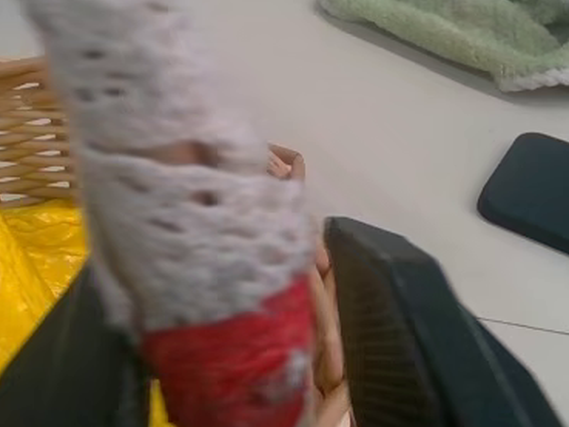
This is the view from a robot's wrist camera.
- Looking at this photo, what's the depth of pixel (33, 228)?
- 233mm
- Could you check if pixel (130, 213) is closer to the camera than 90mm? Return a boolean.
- true
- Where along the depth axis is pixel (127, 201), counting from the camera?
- 60mm
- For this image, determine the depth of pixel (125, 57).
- 58mm
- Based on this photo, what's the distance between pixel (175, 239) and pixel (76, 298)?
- 14mm
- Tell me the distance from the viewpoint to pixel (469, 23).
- 402mm
